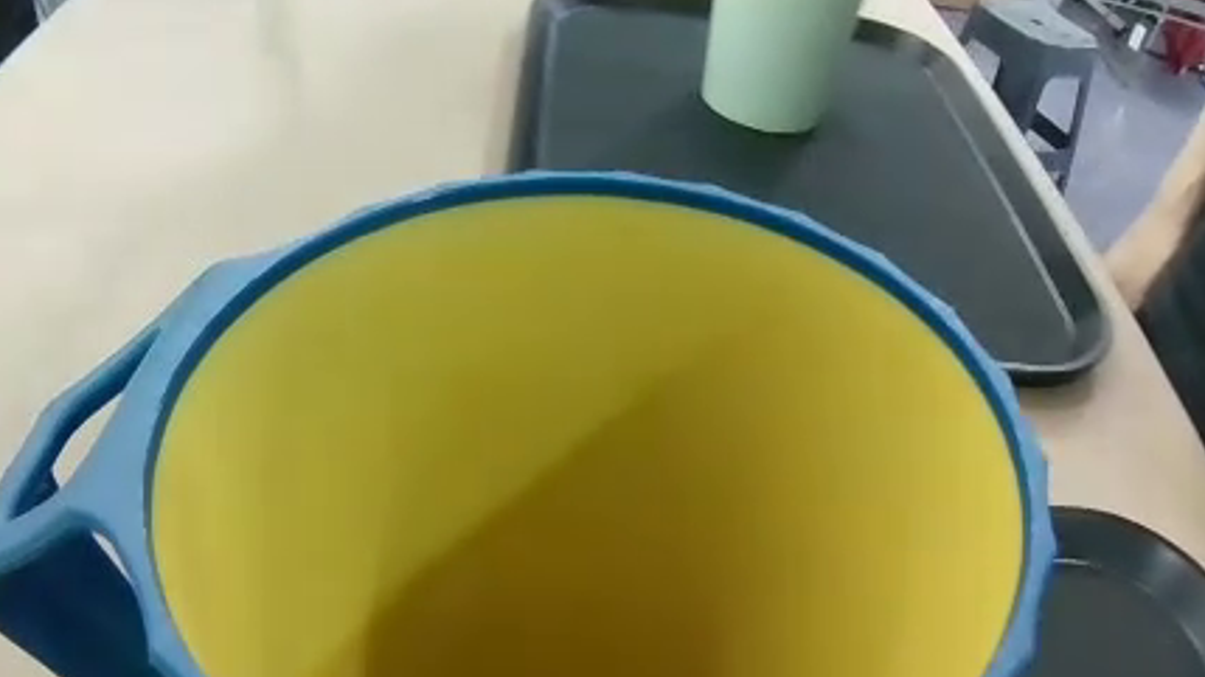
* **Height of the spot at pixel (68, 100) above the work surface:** 0 mm.
